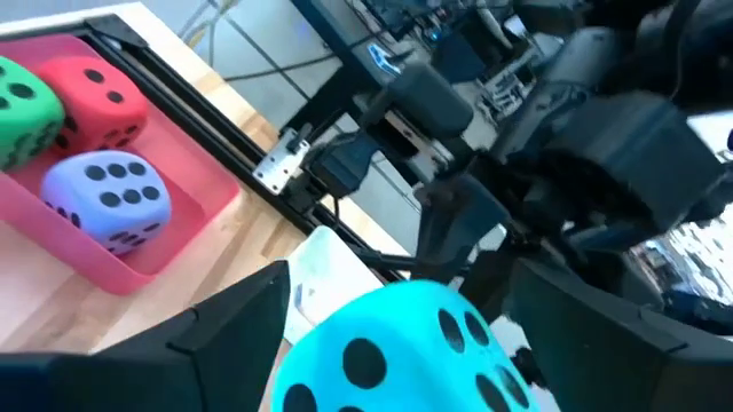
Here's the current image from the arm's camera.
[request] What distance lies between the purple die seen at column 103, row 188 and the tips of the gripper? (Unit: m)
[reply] My estimate: 0.34 metres.
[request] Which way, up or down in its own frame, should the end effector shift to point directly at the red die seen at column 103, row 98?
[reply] To aim directly at the red die seen at column 103, row 98, the end effector must shift, in its own frame, up.
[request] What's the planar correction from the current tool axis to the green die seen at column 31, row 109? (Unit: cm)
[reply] Move the gripper 31 centimetres to the left and 3 centimetres up.
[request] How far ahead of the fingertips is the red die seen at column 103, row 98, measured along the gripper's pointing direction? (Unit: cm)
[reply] 30 centimetres ahead.
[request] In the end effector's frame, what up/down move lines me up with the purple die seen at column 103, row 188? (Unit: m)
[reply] Move the gripper 0.04 metres down.
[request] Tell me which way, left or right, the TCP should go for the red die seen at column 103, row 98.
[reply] The answer is left.
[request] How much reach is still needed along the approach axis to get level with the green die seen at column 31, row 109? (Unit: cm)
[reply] Roughly 24 centimetres.
